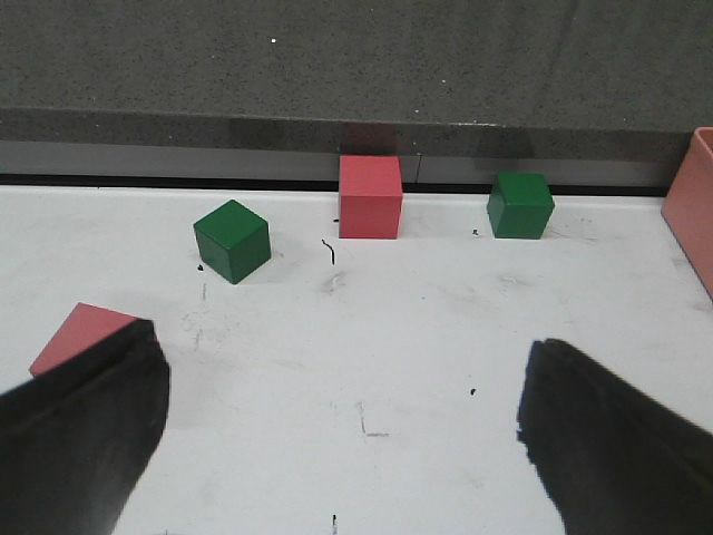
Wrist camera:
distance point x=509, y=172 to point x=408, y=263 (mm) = 143
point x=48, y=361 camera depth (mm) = 380
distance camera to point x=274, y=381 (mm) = 441
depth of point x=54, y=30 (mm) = 615
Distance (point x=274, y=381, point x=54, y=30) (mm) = 475
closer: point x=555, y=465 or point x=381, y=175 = point x=555, y=465
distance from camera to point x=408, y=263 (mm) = 535
